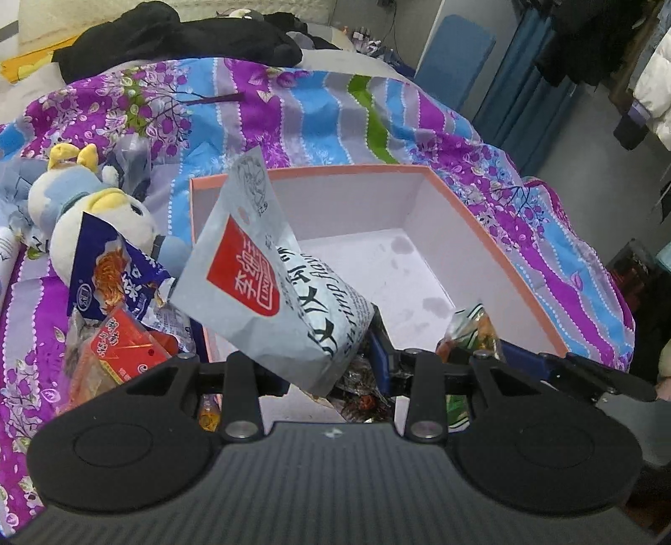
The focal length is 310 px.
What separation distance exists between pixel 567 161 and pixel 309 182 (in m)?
2.153

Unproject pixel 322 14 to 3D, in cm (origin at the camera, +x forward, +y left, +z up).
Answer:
(139.4, 7.2, 145.0)

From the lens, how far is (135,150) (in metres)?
0.365

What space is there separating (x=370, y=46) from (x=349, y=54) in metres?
0.944

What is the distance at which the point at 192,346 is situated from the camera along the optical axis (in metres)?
0.250

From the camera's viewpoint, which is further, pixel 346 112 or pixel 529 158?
pixel 529 158

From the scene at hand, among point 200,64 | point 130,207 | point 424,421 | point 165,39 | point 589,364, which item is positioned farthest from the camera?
point 165,39

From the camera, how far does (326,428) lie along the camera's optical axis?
0.061 metres

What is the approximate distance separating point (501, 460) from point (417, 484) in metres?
0.018

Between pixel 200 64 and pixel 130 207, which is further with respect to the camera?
pixel 200 64

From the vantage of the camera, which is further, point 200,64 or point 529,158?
point 529,158

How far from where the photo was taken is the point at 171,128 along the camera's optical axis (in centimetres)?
43.8

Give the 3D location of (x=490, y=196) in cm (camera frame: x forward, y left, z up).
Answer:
(60.3, -33.3, 14.4)

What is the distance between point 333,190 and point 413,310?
18.4 centimetres

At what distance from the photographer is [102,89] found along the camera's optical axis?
0.357 meters

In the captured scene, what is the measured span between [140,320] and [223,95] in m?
0.428

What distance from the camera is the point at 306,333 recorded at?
0.328 ft

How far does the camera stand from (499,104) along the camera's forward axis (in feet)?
6.028

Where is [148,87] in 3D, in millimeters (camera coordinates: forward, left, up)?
(423, 333, 315)

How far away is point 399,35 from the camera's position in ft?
5.083

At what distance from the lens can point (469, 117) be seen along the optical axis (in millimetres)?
1995

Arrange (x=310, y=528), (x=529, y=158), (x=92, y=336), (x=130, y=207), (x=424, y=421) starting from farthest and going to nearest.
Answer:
(x=529, y=158) > (x=130, y=207) > (x=92, y=336) > (x=424, y=421) > (x=310, y=528)

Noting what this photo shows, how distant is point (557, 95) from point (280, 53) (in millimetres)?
1845
